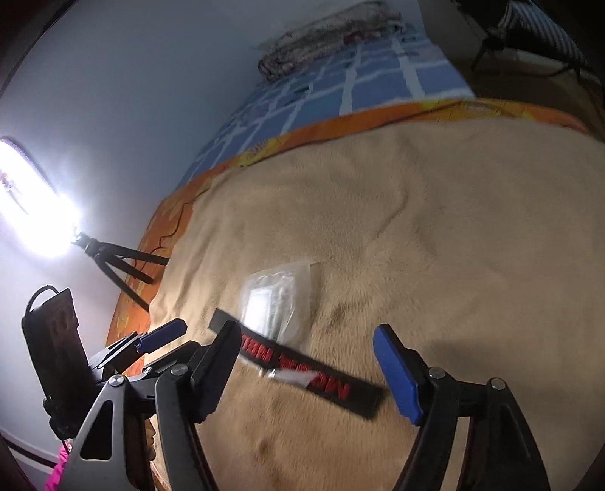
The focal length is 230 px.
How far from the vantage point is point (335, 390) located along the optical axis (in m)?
0.139

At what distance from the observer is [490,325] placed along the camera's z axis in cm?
10.3

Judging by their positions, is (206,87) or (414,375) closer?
(414,375)

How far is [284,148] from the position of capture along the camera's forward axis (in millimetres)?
352

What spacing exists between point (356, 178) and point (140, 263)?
65.3 centimetres

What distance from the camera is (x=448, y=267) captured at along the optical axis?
0.134 meters

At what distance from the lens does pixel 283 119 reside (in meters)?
0.508

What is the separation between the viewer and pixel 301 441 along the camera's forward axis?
0.131m

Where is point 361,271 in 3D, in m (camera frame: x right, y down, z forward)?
(0.043, 0.007, 0.169)

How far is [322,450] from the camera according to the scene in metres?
0.121

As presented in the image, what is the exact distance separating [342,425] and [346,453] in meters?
0.022

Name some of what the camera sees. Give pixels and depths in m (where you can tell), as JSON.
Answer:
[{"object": "strip", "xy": [324, 377], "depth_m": 0.147}, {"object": "tripod", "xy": [117, 264], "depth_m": 0.317}, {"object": "bright lamp", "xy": [30, 199]}, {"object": "bag", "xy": [278, 302], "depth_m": 0.186}]

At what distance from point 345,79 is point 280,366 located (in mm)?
654

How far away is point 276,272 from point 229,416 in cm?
14.3

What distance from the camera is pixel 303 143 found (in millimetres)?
322

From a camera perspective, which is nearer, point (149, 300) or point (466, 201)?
point (466, 201)

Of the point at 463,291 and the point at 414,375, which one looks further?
the point at 463,291

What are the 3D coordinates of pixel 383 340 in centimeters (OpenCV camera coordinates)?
(3.8, 3.7, 10.1)
